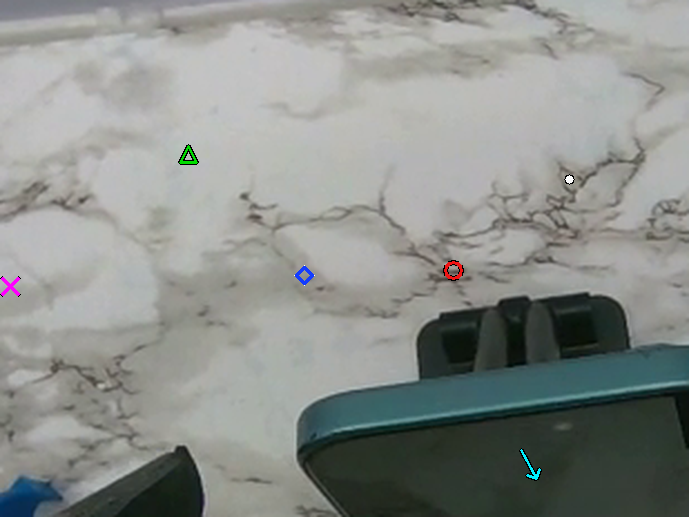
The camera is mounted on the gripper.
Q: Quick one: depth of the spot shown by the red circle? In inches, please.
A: roughly 12.1 in
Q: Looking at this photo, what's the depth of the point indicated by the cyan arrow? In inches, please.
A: roughly 5.8 in
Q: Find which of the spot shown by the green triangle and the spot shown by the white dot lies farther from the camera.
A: the spot shown by the green triangle
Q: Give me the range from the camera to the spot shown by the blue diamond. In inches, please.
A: roughly 12.7 in
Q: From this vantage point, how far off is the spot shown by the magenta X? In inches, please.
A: roughly 14.0 in
